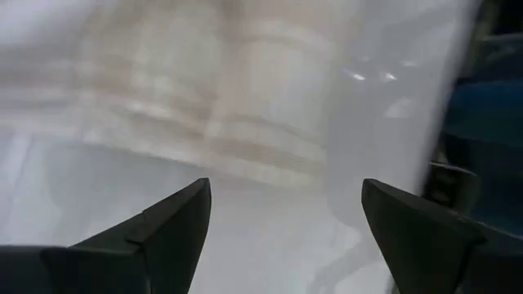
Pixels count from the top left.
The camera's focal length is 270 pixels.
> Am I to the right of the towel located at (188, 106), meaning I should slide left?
Yep
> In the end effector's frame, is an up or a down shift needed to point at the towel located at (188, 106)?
Up
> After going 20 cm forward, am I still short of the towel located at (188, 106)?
Nope
